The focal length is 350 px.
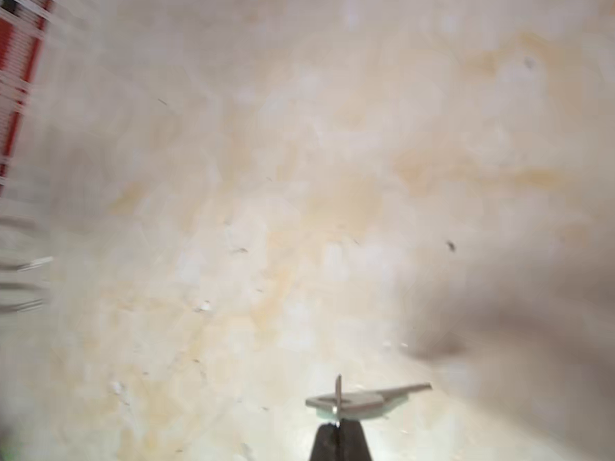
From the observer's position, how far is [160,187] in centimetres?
31.0

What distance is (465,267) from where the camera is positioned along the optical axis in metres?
0.150

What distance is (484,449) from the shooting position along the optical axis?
0.431 feet

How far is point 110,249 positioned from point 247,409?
213mm

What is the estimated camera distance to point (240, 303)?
0.751 feet

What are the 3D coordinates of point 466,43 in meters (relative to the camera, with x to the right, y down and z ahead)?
(0.079, -0.086, 0.171)

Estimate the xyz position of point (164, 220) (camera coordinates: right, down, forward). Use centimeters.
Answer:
(-11.4, -0.7, 29.6)

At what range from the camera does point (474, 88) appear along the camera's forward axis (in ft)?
0.536

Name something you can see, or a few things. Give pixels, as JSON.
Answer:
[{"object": "keys", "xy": [366, 401]}]

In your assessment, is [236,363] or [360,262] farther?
[236,363]

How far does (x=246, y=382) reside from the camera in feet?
0.698

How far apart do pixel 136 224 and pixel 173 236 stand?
0.188 feet

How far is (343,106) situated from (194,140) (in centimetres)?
13.8

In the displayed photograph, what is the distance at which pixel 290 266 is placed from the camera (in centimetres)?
21.0

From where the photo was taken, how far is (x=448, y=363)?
14.6 cm

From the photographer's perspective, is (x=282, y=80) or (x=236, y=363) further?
(x=282, y=80)

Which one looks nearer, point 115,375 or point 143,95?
point 115,375

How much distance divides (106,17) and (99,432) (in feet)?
1.368
